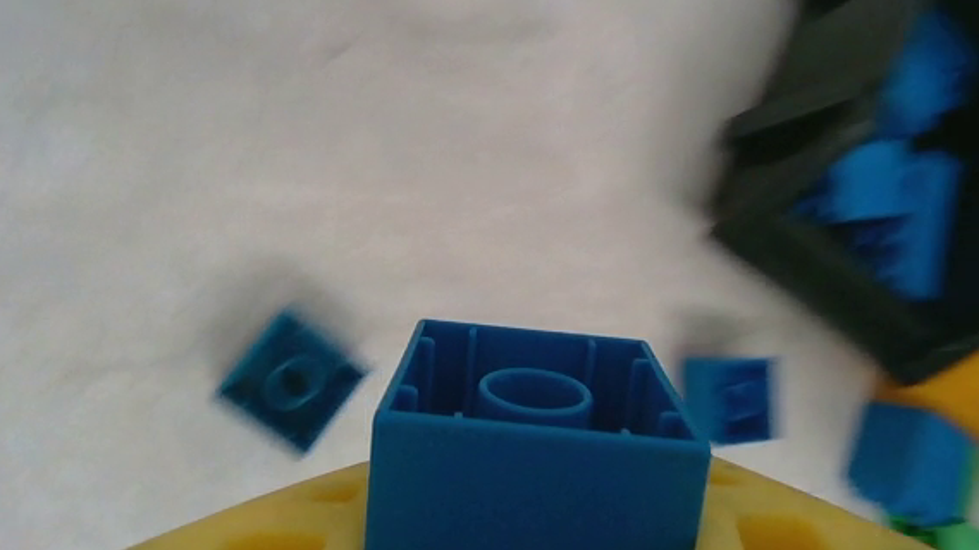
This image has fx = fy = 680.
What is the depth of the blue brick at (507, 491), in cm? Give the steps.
True size ≈ 3.1 cm
Endpoints: (370, 481), (701, 507)
Size in pixels = √((701 - 370)² + (507 - 481)²) = 332 px
Distance from the camera = focal length × true size / size in pixels = 680 × 3.1 / 332 = 6.3 cm
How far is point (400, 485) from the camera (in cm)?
6.3
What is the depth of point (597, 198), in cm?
26.6
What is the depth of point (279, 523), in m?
0.070
